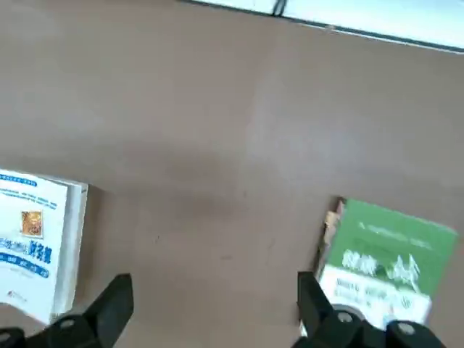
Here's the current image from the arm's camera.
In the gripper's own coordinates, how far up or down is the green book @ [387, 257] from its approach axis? down by 10.8 centimeters
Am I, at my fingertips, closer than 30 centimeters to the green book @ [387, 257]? nope
